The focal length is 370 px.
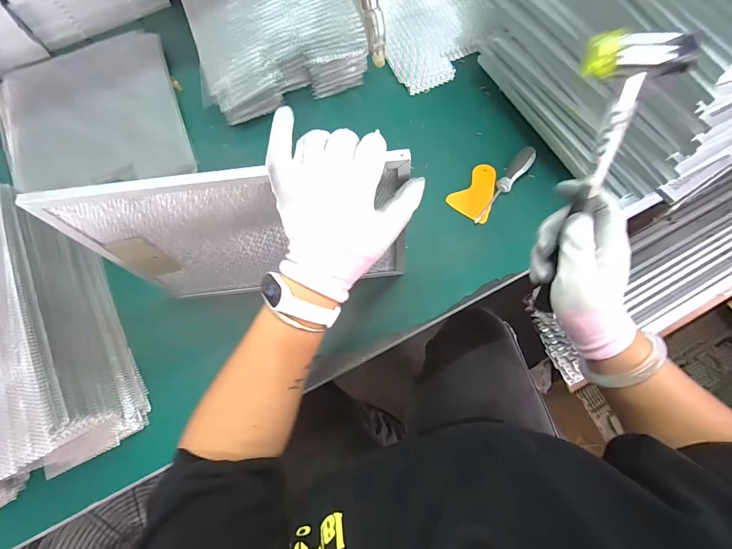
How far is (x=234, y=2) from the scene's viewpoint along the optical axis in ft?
2.083

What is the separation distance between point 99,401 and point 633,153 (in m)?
0.704

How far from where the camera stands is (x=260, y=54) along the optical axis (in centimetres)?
57.6

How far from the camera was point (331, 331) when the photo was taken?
0.559 m

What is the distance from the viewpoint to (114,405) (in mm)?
454

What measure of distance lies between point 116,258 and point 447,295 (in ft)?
1.386

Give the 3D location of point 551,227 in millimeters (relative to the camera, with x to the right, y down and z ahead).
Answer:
(166, -42, 330)

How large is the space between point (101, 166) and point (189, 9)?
0.974 ft

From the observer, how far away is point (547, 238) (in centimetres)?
33.4

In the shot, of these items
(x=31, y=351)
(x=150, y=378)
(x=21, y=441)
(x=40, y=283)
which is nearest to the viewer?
(x=21, y=441)

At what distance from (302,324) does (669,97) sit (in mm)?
433

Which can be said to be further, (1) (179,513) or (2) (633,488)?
(1) (179,513)

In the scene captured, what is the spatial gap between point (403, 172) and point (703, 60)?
10.79 inches

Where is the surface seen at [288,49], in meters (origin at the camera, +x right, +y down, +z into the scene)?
(-0.114, -0.332, 0.565)

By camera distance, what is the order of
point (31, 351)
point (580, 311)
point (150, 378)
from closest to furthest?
point (580, 311)
point (31, 351)
point (150, 378)

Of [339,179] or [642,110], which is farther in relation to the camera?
[642,110]

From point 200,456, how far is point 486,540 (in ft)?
0.796

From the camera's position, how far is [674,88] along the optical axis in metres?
0.369

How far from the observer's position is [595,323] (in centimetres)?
31.4

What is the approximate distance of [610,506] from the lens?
22.4 centimetres

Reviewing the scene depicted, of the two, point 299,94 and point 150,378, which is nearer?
point 150,378

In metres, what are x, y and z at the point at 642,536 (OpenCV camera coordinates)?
(0.156, 0.148, 0.202)

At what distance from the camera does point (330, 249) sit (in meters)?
0.333
